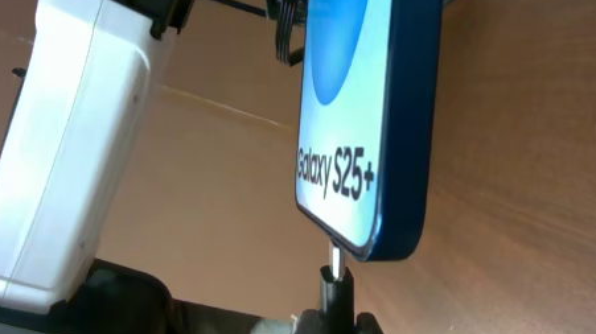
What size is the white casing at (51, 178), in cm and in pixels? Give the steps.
Real size ≈ 17.2 cm
Edges: (9, 307), (111, 1)
Size in pixels = √((111 - 9)² + (307 - 1)²) = 323 px
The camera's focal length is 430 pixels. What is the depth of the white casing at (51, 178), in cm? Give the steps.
Distance = focal length × real size / size in pixels = 430 × 17.2 / 323 = 22.9 cm
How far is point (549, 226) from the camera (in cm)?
37.4
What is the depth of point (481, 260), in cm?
44.7
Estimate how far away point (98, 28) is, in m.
0.207
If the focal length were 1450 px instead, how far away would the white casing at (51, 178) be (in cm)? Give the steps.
Distance = focal length × real size / size in pixels = 1450 × 17.2 / 323 = 77.2 cm
